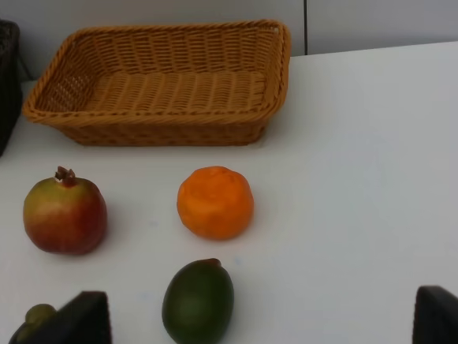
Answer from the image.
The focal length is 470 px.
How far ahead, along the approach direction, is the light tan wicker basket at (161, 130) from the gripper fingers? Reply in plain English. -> The gripper's remaining advance to be level with the light tan wicker basket at (161, 130) is 41.8 centimetres.
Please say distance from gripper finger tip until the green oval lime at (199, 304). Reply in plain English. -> From the end effector fingertips to the green oval lime at (199, 304) it is 25.2 centimetres.
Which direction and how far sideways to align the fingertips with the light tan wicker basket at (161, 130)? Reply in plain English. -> Taken left-right from the claw, the light tan wicker basket at (161, 130) is located 9.8 centimetres to the left.
